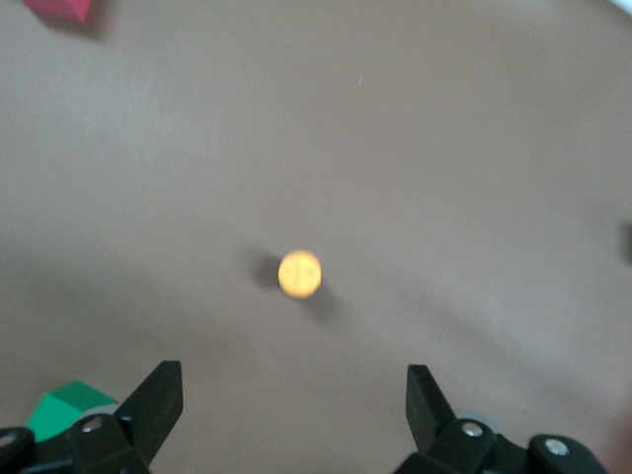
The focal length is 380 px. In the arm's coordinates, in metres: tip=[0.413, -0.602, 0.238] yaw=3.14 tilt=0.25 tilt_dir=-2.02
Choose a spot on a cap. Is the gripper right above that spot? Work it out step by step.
Cap: pixel (299, 273)
Where the gripper would land: (285, 332)
Error right in the picture ≈ 0.012 m
Error up in the picture ≈ 0.058 m
Picture right, in the arm's axes = (cos(yaw), sin(yaw)) = (cos(3.14), sin(3.14)) = (-1.000, 0.002)
Picture up, in the arm's axes = (-sin(yaw), cos(yaw)) = (-0.002, -1.000)
Move = error right · picture right + error up · picture up = 0.012 · (-1.000, 0.002) + 0.058 · (-0.002, -1.000) = (-0.012, -0.058) m
Goal = tip + move = (0.413, -0.602) + (-0.012, -0.058) = (0.401, -0.660) m
Length of the move = √((-0.012)² + (-0.058)²) = 0.059 m
Lined up (within 0.02 m)? 0.059 ≥ 0.02, so no
